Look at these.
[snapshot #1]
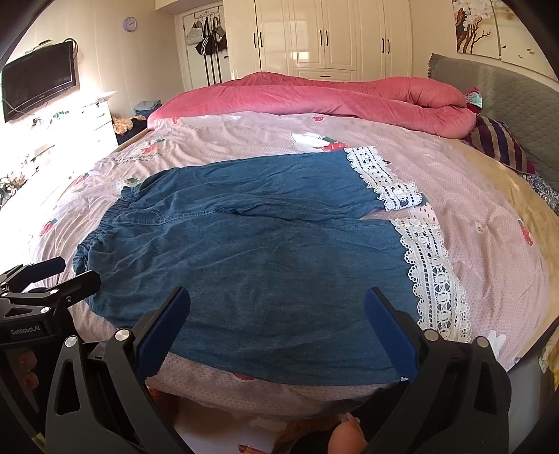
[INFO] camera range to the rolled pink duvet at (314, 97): 666 mm.
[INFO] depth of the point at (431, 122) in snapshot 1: 648 mm.
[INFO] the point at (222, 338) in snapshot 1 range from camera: 166 mm.
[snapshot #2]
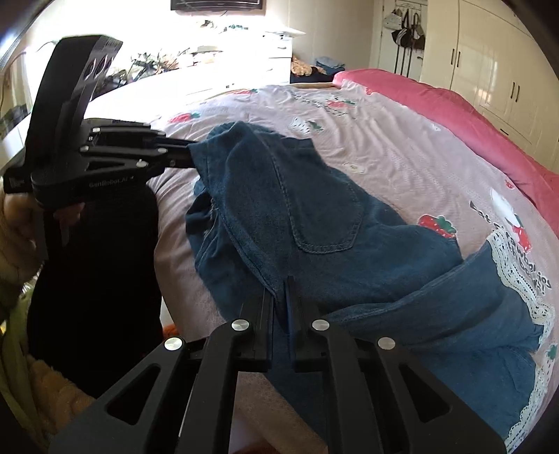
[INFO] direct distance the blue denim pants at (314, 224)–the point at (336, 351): 99 mm.
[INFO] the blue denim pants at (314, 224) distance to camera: 149 mm.
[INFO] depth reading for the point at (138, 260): 197 mm.
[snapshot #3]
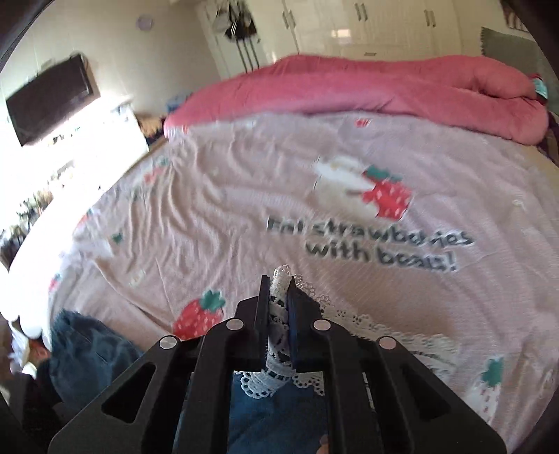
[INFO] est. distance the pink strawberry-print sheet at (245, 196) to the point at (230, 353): 289 mm.
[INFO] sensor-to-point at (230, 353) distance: 65 mm.
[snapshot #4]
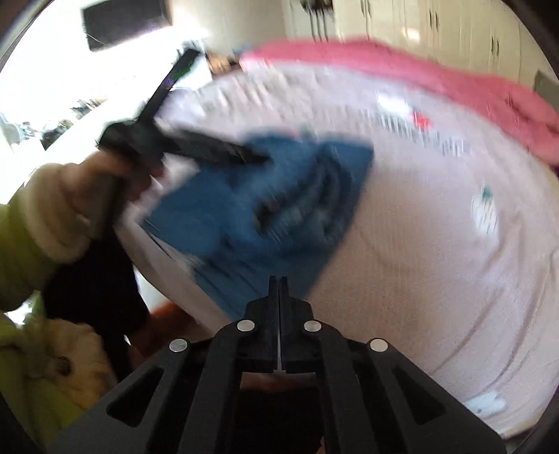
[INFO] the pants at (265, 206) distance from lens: 163 mm.
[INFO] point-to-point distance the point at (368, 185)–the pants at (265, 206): 126 mm.
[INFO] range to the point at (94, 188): 148 mm.
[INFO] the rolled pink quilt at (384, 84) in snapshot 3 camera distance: 394 mm.
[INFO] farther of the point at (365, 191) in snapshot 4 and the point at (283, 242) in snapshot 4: The point at (365, 191) in snapshot 4.
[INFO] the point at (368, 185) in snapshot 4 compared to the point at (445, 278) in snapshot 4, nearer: The point at (445, 278) in snapshot 4.
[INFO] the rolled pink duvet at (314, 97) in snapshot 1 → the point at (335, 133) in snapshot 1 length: 257 mm.
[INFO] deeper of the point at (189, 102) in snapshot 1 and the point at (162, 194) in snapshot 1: The point at (189, 102) in snapshot 1.
